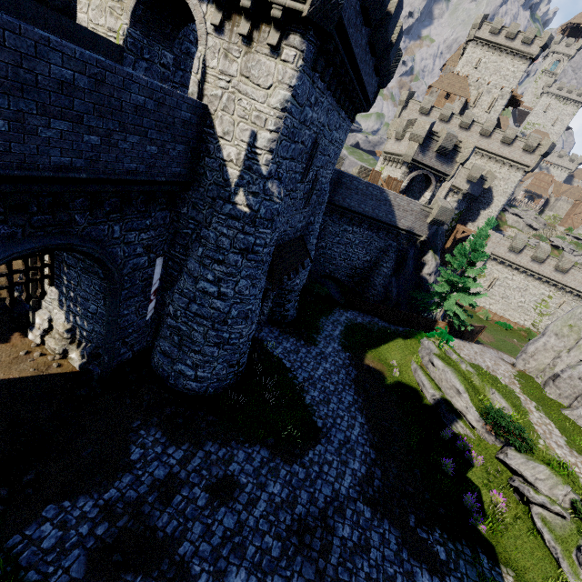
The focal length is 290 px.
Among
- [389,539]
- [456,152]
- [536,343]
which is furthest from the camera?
[456,152]

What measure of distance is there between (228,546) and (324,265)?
2249 centimetres

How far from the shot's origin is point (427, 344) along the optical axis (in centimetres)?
2094

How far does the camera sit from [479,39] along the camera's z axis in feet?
155

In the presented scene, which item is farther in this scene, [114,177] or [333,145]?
[333,145]

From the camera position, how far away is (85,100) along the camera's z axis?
6398mm

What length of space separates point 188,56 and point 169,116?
8.85 m

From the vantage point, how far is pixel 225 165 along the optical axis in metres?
10.3

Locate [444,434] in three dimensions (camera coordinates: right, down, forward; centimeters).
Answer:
(827, 773, 1571)

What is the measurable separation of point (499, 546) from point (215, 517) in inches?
454

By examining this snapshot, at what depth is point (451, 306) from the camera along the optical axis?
24672 millimetres

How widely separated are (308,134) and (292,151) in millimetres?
1381

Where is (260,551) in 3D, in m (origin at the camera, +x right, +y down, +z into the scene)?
(-0.94, 8.00, 8.94)

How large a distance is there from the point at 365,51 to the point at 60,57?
1067 centimetres

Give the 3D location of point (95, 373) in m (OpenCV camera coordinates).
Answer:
(-8.09, 3.40, 12.01)

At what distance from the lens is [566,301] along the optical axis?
39219 millimetres

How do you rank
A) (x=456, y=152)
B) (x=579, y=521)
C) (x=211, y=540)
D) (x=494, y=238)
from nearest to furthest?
1. (x=211, y=540)
2. (x=579, y=521)
3. (x=456, y=152)
4. (x=494, y=238)

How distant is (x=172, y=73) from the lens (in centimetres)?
1406

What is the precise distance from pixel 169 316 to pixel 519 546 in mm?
17034

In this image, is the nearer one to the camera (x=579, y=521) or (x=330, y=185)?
(x=579, y=521)

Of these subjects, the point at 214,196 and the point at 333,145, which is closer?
the point at 214,196

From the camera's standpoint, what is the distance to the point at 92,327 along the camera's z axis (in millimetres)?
11703

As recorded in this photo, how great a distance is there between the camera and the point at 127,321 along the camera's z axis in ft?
39.6
